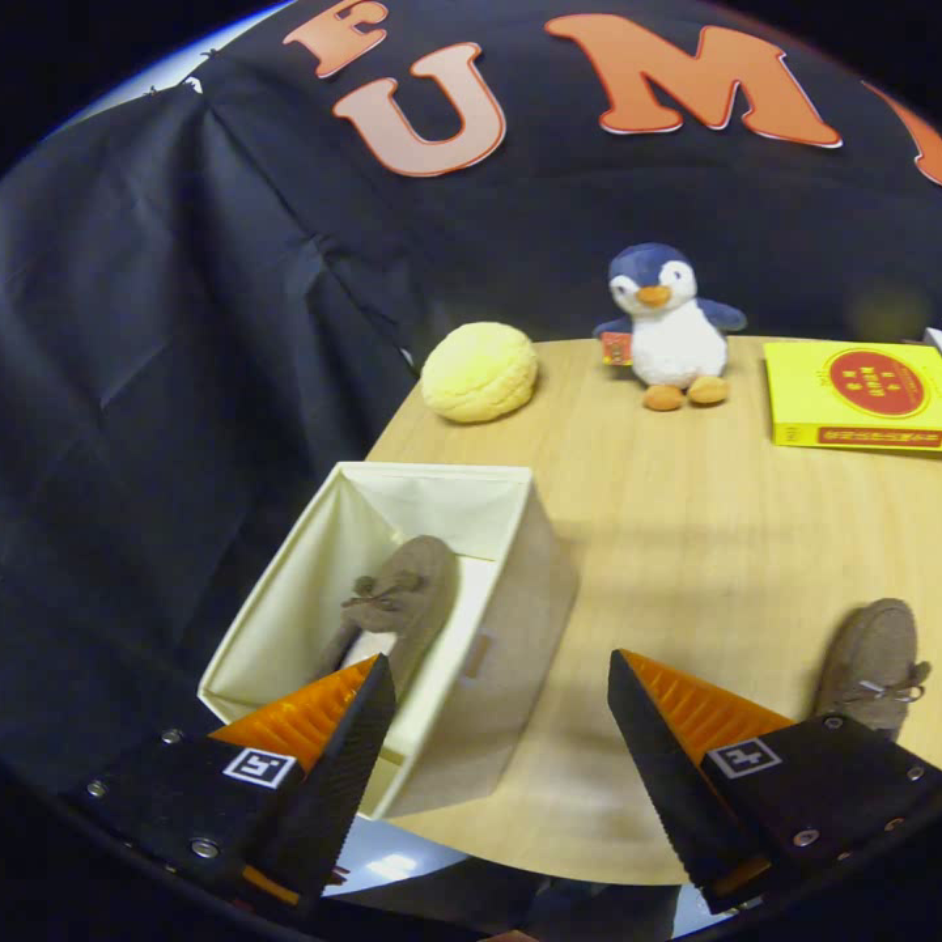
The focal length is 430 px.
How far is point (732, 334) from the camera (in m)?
0.563
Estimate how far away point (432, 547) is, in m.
0.386
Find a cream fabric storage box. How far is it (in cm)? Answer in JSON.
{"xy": [506, 615], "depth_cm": 24.5}
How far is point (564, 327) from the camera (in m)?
0.779
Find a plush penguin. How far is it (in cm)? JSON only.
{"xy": [670, 326], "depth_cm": 43.2}
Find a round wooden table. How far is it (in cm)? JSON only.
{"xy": [696, 550], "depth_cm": 36.9}
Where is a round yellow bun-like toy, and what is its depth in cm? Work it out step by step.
Location: (478, 372)
Opposite edges: (420, 372), (537, 372)
Apparent size = 537 - 420 = 117 px
Real size ≈ 15.2 cm
Distance from the camera = focal length * real size / apparent size = 430 * 15.2 / 117 = 55.9 cm
